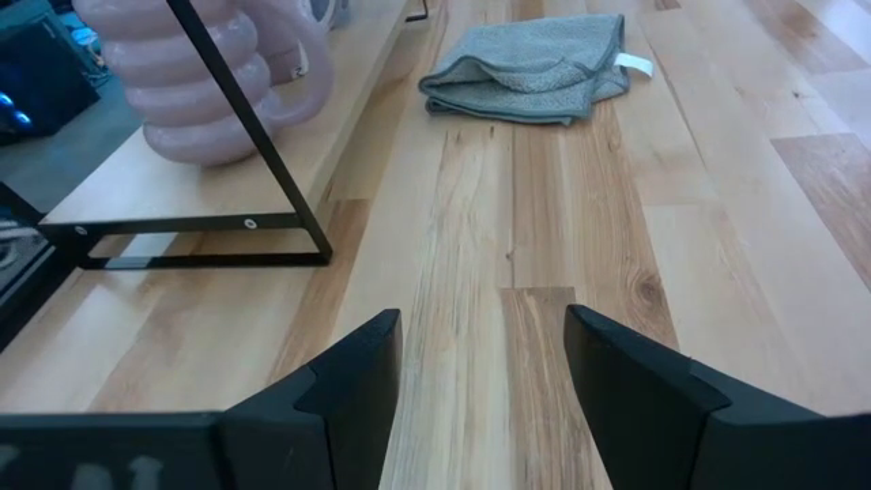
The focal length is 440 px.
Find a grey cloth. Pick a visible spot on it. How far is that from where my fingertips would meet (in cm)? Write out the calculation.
Where the fingertips would meet: at (481, 326), depth ≈ 11.0 cm
Grey cloth: at (527, 70), depth ≈ 36.4 cm
Forward = object depth − fingertip depth = 36.4 − 11.0 = 25.4 cm
Right of the fingertips ≈ 6.2 cm
Down from the fingertips ≈ -16.8 cm
Total distance = √(forward² + right² + down²) = √(25.4² + 6.2² + (-16.8)²) = 31.1 cm
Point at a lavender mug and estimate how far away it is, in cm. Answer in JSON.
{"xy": [195, 134], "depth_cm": 26.6}
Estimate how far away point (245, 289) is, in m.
0.281
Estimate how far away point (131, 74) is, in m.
0.239
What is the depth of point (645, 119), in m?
0.324
